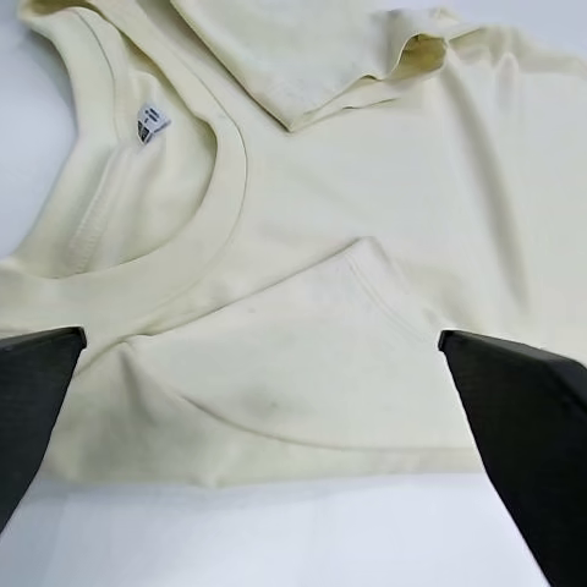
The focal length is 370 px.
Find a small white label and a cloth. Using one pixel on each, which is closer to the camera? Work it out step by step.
Small white label: pixel (153, 121), depth ≈ 19.5 cm
Cloth: pixel (471, 162), depth ≈ 26.0 cm
Comparison: 19.5 < 26.0
Closer to the camera: small white label
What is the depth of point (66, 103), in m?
0.189
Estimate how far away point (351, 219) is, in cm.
21.9
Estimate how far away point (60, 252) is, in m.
0.167
